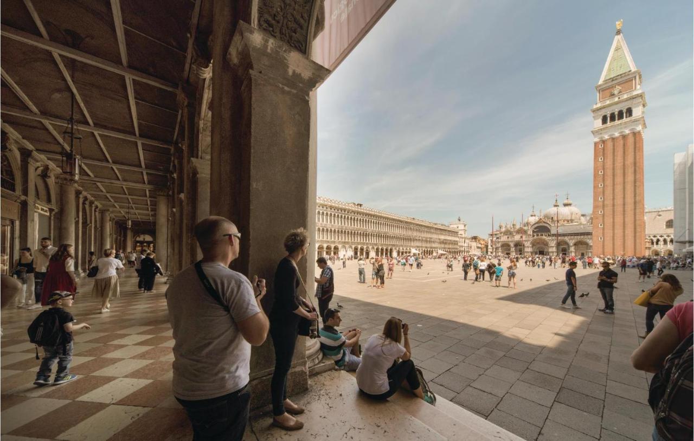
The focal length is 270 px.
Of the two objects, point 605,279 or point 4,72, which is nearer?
point 4,72

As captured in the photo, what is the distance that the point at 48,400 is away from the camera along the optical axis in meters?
2.42

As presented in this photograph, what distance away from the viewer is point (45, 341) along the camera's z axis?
266 cm

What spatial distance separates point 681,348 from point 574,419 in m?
2.19

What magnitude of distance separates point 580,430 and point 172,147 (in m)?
10.8

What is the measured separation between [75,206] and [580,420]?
18014mm

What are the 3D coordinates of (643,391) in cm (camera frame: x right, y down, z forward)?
(351, 203, 321)

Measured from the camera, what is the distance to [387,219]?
70.8 metres

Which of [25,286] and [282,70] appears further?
[25,286]

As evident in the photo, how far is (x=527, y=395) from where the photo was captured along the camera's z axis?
312 cm

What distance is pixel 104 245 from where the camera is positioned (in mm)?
17828

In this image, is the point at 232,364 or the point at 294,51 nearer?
the point at 232,364

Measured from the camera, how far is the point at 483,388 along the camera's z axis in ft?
10.8

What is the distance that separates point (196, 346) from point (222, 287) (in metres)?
0.28

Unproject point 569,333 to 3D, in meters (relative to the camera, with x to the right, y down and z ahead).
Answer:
(4.55, 2.32, 5.56)

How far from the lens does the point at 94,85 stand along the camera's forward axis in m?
5.78

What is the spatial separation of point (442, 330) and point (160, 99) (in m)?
8.29

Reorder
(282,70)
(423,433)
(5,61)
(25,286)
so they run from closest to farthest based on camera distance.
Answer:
(423,433) < (282,70) < (5,61) < (25,286)

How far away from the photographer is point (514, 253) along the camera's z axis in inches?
3009

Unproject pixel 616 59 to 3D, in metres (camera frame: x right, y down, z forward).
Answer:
(50.96, -30.37, 51.25)

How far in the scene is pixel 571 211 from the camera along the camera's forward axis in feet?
252

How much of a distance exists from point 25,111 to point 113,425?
334 inches

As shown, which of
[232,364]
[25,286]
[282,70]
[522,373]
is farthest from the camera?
[25,286]
